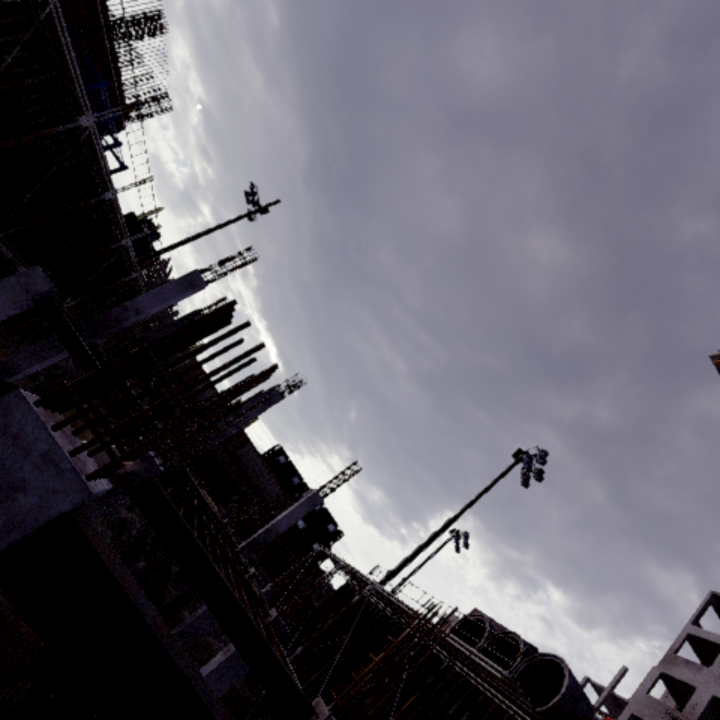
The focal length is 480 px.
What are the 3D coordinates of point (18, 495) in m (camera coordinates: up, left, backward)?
(-0.63, 1.55, -2.30)

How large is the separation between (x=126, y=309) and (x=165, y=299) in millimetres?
1264

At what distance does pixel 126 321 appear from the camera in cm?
1676

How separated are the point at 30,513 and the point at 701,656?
50.4 metres

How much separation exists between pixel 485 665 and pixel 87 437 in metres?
14.4

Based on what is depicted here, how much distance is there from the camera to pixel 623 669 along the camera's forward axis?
63.1m

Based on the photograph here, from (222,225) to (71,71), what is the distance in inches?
855

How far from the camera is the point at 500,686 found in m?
10.5

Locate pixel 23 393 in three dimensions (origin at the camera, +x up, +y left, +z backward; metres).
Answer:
(-0.17, 1.59, -2.40)

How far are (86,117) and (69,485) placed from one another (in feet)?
48.4

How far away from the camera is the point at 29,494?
2.32 m

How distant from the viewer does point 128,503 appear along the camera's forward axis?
34294 mm

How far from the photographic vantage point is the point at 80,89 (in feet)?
43.6

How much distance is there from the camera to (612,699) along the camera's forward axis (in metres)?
62.3

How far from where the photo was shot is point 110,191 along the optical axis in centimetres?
1747

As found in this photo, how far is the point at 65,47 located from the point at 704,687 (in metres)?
47.3

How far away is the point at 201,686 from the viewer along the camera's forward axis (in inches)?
103

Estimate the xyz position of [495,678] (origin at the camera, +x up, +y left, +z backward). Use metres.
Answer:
(-7.28, -3.13, -10.52)
